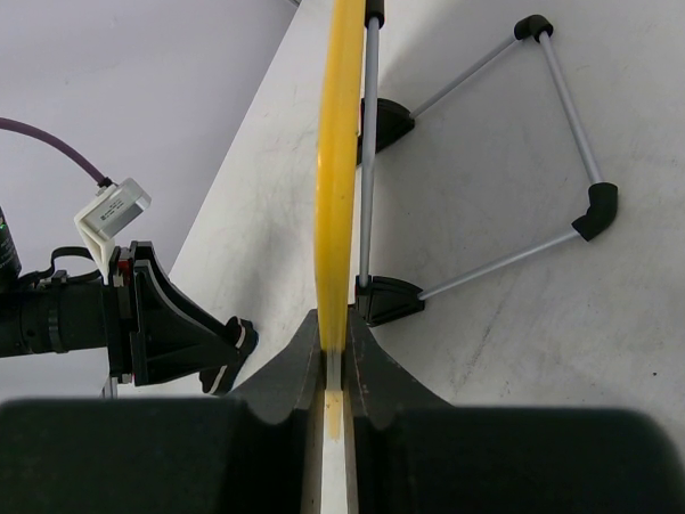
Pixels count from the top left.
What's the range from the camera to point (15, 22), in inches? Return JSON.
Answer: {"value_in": 23.2}
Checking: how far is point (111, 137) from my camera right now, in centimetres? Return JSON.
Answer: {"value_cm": 67.6}
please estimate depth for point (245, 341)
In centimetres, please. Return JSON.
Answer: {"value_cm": 39.1}
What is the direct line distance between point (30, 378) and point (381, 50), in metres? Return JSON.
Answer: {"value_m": 0.742}
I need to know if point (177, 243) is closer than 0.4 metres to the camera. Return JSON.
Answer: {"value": false}
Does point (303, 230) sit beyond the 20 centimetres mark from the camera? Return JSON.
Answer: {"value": true}
